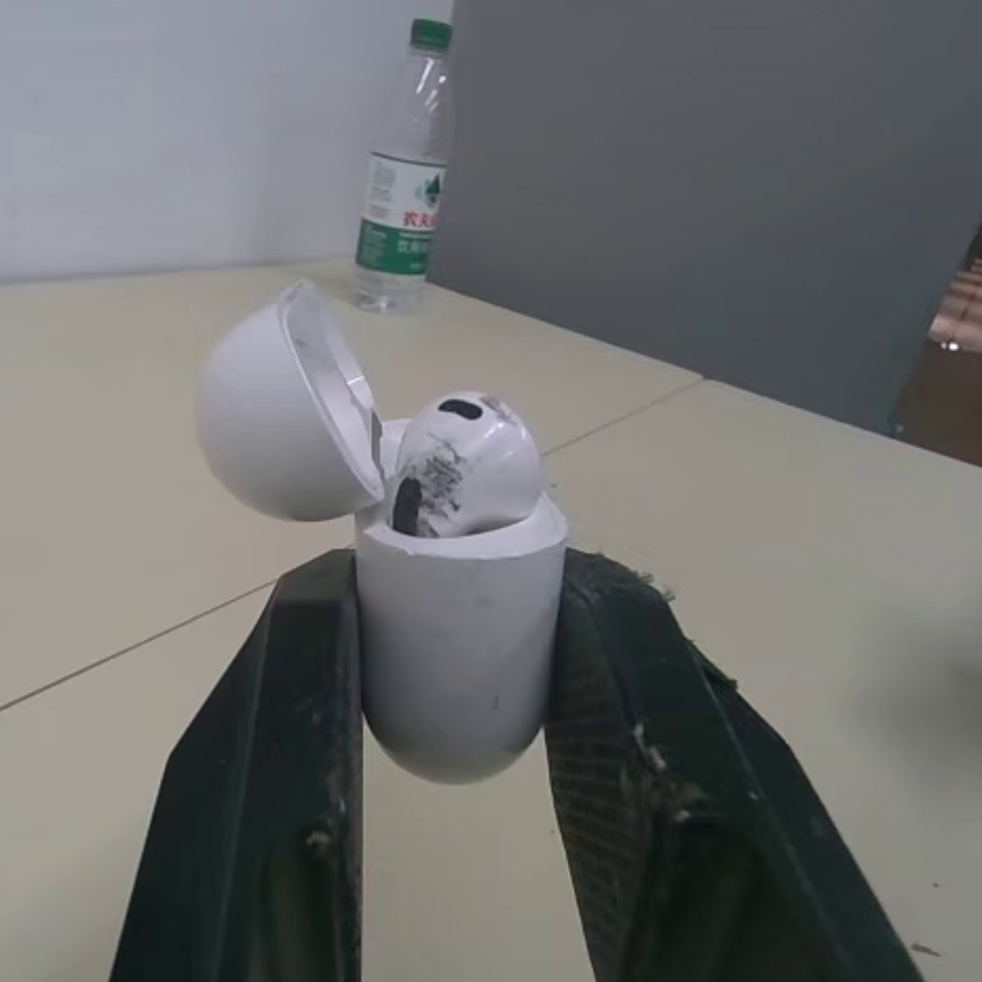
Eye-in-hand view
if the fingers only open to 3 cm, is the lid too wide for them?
No.

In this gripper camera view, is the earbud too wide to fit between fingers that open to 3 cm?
No.

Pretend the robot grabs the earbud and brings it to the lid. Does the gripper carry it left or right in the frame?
left

